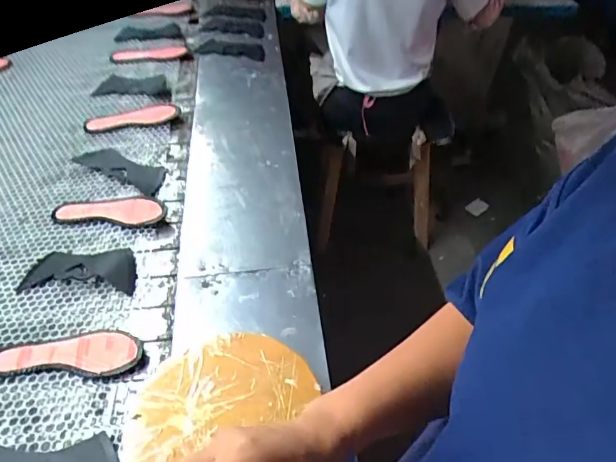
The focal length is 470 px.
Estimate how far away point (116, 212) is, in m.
0.94
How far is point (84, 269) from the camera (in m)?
0.84
